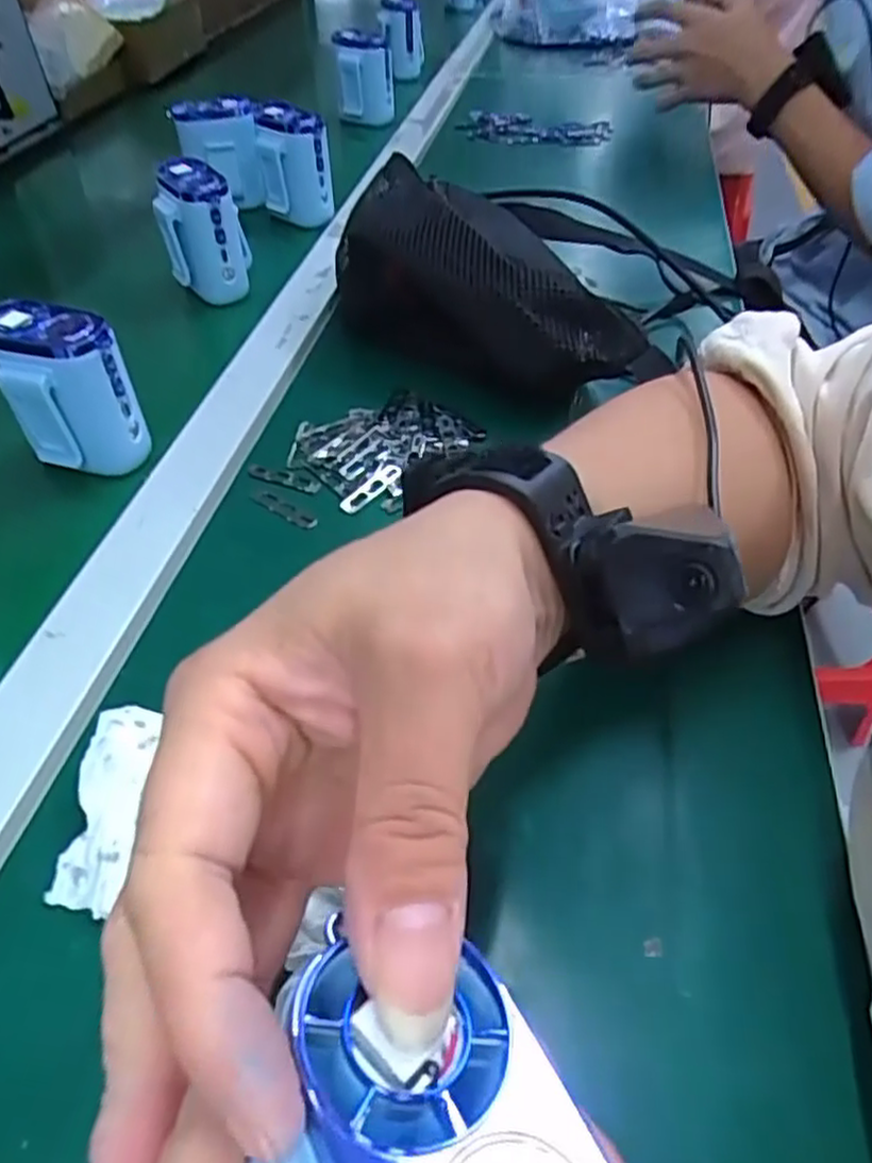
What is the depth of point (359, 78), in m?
0.839
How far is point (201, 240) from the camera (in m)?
0.525
